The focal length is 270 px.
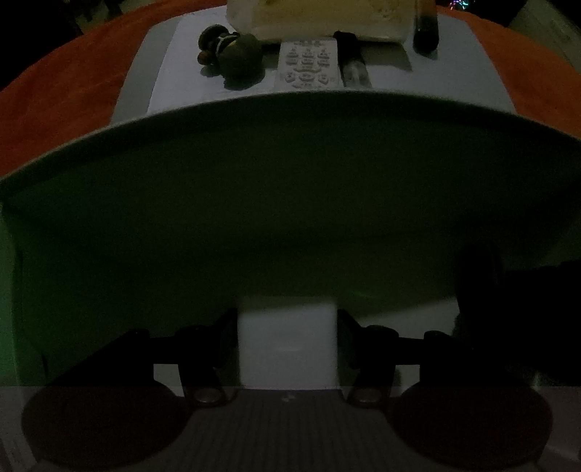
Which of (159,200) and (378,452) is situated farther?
(159,200)

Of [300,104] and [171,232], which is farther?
[171,232]

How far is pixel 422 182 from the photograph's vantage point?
0.10 m

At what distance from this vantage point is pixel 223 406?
2.31 inches

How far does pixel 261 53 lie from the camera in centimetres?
17.2

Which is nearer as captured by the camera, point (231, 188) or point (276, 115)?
point (276, 115)

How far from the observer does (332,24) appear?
0.535 ft

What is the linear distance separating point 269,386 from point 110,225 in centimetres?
11.2

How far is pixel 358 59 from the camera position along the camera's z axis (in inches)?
6.70

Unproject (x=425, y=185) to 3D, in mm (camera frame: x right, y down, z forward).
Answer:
(57, -29, 103)

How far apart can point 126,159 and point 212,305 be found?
0.12 meters

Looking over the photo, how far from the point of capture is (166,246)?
0.442ft

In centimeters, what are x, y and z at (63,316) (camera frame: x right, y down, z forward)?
(-10.9, 3.0, 9.3)

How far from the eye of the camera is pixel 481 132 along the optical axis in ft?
0.22

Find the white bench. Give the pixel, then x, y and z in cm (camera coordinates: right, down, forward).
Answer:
(189, 84), at (-8.7, -14.4, 18.6)

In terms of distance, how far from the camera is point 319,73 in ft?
0.53

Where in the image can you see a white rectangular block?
(287, 345)

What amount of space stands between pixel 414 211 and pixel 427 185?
0.03 m

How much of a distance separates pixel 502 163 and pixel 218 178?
0.12m
